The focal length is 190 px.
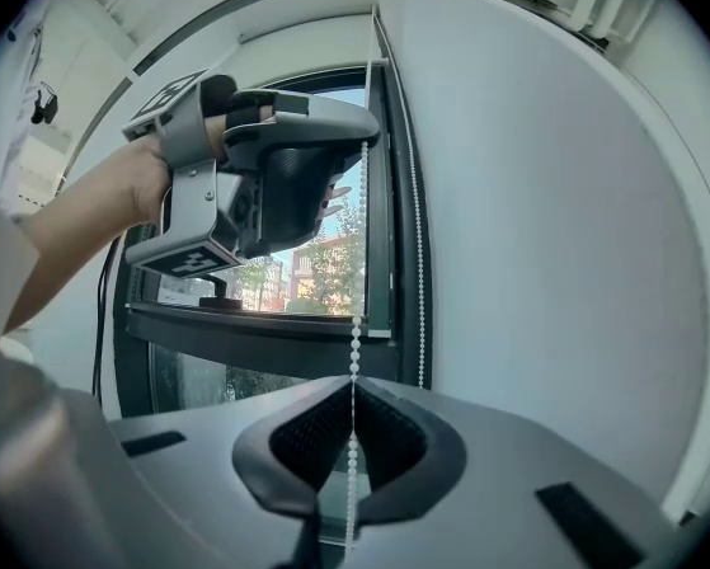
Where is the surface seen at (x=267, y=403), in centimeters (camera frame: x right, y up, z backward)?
(-3.7, -5.0, -6.9)

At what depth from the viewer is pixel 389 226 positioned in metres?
0.288

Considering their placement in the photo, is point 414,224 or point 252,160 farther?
point 414,224

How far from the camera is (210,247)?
0.092 metres

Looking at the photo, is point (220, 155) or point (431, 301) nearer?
point (220, 155)

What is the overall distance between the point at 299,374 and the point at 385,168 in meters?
0.373

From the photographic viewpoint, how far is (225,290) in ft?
1.184

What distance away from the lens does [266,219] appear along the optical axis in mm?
128

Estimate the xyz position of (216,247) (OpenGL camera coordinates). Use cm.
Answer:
(-7.9, 2.2, -9.6)

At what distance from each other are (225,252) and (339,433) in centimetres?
12.7

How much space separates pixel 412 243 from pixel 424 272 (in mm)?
42

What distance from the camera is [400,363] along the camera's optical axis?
254 millimetres

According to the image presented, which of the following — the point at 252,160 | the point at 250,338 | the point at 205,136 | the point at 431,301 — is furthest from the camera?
the point at 250,338

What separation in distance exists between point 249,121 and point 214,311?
0.337 metres

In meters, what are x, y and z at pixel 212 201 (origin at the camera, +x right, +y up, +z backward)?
(-0.076, 0.045, -0.085)

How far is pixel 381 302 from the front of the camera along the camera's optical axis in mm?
268

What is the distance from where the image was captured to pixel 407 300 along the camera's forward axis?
0.755 ft

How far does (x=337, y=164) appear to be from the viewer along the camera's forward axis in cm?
12.9

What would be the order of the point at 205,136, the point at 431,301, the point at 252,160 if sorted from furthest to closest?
the point at 431,301
the point at 252,160
the point at 205,136

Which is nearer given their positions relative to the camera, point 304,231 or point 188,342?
point 304,231

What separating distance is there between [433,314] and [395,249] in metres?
0.116

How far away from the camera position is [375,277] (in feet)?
0.908

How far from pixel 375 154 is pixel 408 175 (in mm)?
109
